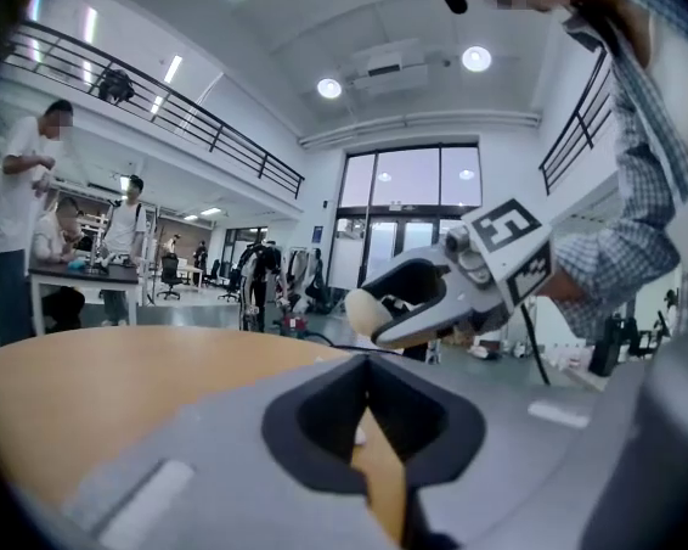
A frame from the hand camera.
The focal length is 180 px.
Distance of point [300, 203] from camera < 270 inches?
yes
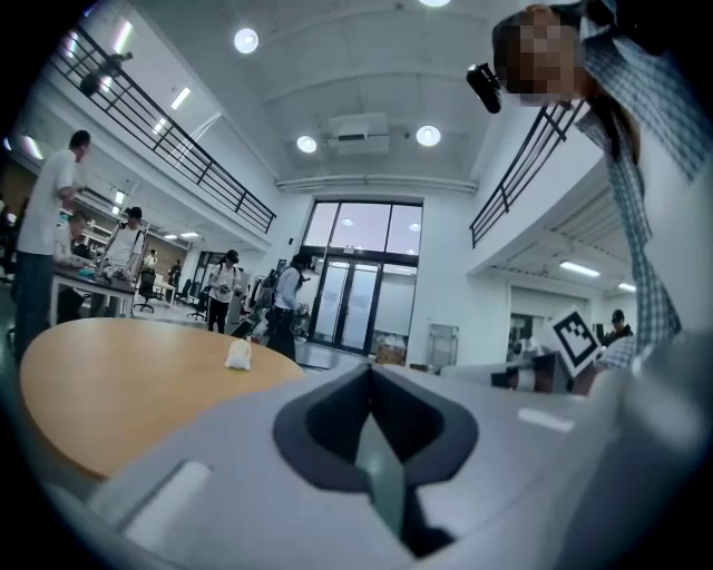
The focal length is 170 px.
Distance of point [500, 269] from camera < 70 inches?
no
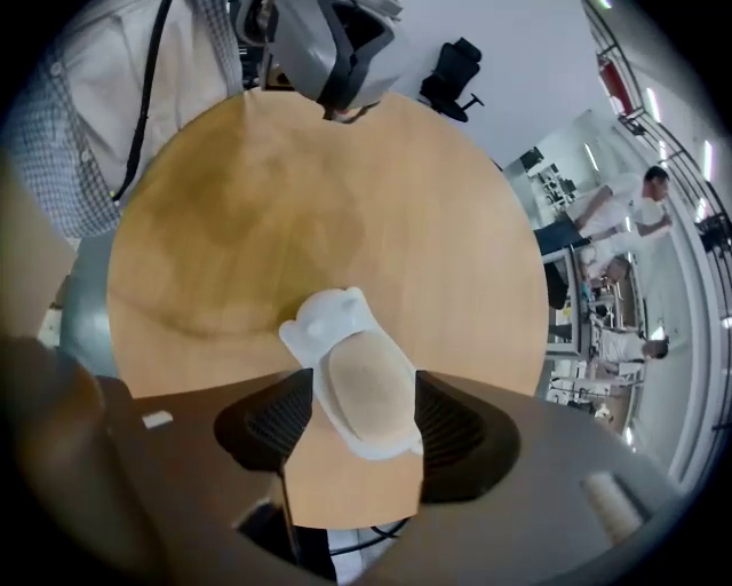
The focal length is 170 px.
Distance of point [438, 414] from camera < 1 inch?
no
